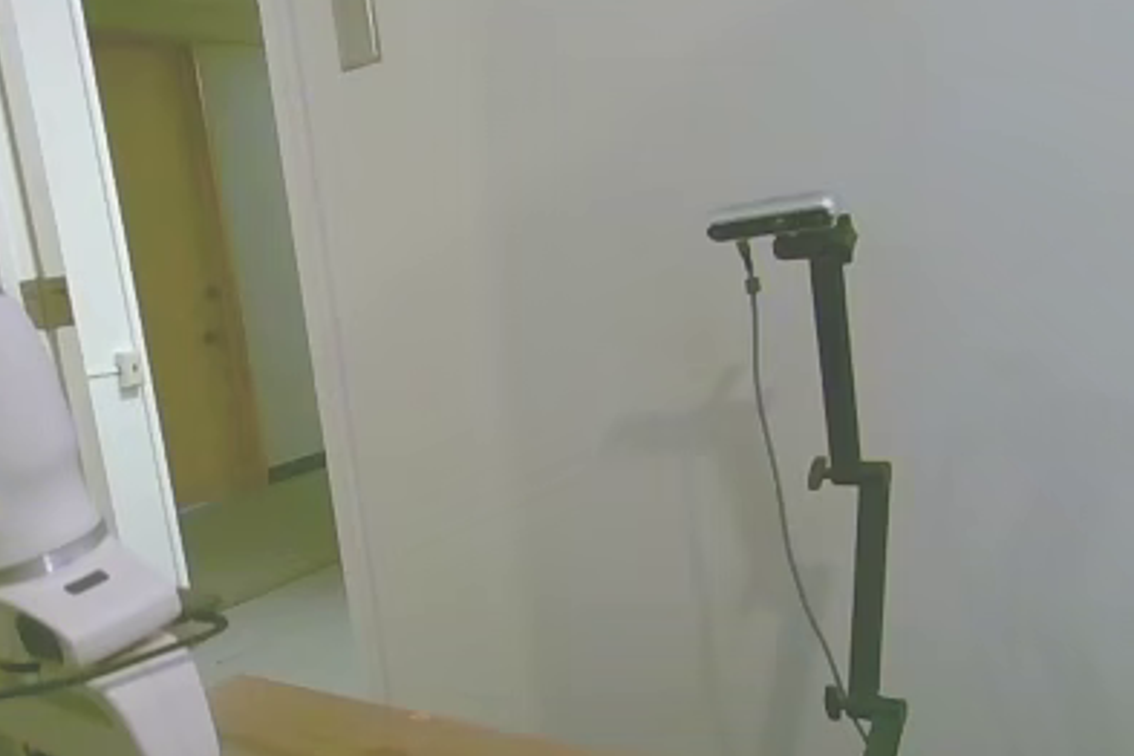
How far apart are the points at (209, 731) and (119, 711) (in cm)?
4.9
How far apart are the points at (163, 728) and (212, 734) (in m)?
0.030
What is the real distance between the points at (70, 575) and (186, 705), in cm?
8.7
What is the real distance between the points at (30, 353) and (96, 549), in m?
0.103
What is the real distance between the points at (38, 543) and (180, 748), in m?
0.122
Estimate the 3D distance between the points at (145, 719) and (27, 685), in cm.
11.7
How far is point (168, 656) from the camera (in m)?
0.560
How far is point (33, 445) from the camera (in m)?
0.545
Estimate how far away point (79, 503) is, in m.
0.575
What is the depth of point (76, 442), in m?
0.572
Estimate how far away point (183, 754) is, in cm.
55.9
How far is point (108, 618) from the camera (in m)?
0.542
